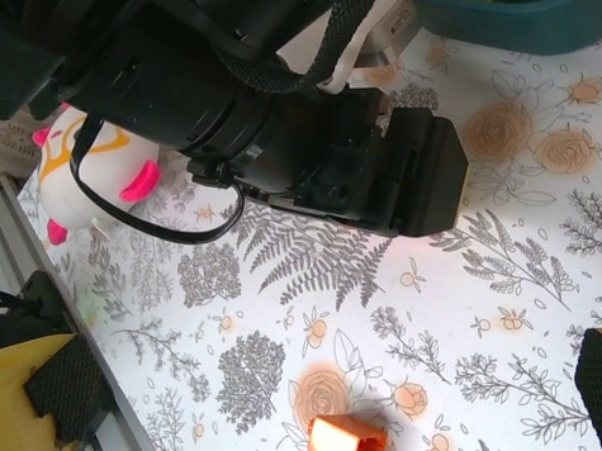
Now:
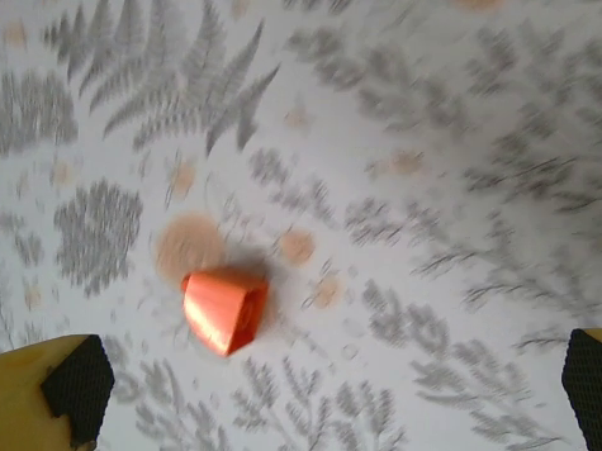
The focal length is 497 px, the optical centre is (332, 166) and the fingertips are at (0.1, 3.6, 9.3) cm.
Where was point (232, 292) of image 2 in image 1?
[348, 437]
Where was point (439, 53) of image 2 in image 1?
[536, 215]
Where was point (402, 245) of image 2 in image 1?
[512, 402]
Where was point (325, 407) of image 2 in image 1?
out of view
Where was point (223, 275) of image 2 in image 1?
[344, 421]
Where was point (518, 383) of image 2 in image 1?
out of view
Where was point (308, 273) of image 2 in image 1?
[422, 426]
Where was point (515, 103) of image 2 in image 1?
out of view
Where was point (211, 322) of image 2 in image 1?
out of view
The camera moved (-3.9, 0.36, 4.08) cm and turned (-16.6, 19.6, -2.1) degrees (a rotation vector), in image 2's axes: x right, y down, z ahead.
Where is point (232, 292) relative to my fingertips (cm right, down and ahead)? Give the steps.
Match in image 1: (348, 437)
Lens distortion: small
Without the rotation = (348, 437) rotated by (16.6, -19.6, 2.1) degrees = (172, 276)
Parallax in x = 172 − 232 = -60 px
Pixels from centre = 172 − 332 = -160 px
Depth = (focal length × move right − pixels from centre × move ahead) ÷ parallax = (497 × (-3.9) − (-160) × 4.08) ÷ (-60) = (-1938.3 − (-652.8)) ÷ (-60) = -1285.5 ÷ (-60) = 21.4 cm
Right of the camera = (x − centre x) × depth ÷ focal length = (232 − 332) × 21.4 ÷ 497 = -4.3 cm
Down from the camera = (y − centre y) × depth ÷ focal length = (292 − 166) × 21.4 ÷ 497 = 5.4 cm
Offset = (right, down, depth) − fingertips = (-4.3, 5.4, 21.4) − (0.1, 3.6, 9.3) = (-4.4, 1.8, 12.1) cm
Between the fingers? no
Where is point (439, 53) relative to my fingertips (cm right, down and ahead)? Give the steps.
Match in image 1: (536, 215)
Lens distortion: small
Without the rotation = (536, 215) rotated by (16.6, -19.6, 2.1) degrees = (357, 74)
Parallax in x = 357 − 439 = -82 px
Pixels from centre = 357 − 332 = 25 px
Depth = (focal length × move right − pixels from centre × move ahead) ÷ parallax = (497 × (-3.9) − 25 × 4.08) ÷ (-82) = (-1938.3 − 102) ÷ (-82) = -2040.3 ÷ (-82) = 24.9 cm
Right of the camera = (x − centre x) × depth ÷ focal length = (439 − 332) × 24.9 ÷ 497 = 5.4 cm
Down from the camera = (y − centre y) × depth ÷ focal length = (53 − 166) × 24.9 ÷ 497 = -5.7 cm
Offset = (right, down, depth) − fingertips = (5.4, -5.7, 24.9) − (0.1, 3.6, 9.3) = (5.3, -9.3, 15.6) cm
Between the fingers? no
